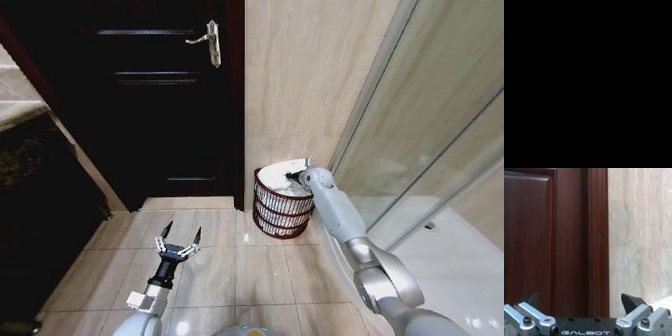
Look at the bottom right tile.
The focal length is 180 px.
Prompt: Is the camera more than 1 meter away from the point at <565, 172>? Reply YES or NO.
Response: NO

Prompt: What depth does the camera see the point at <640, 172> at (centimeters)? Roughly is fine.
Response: Around 74 centimeters.

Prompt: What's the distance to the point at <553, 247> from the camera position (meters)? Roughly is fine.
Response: Looks like 0.71 meters.

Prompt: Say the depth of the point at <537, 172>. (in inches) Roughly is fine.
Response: I'd estimate 28 inches.

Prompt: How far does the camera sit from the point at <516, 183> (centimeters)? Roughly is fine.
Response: 68 centimeters from the camera.

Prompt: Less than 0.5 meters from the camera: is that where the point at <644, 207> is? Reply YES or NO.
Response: NO

